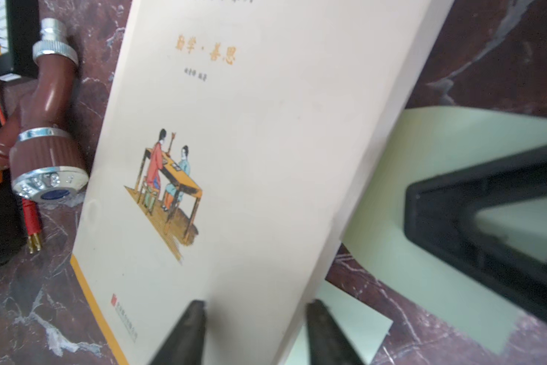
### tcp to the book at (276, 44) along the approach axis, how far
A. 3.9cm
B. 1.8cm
A.

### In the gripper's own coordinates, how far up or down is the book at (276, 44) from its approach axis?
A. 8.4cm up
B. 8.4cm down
A.

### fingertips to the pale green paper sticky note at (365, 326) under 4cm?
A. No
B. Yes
A.

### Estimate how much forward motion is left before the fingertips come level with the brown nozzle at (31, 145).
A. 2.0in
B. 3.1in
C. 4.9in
B.

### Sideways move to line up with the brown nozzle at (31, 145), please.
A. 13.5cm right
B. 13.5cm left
B.

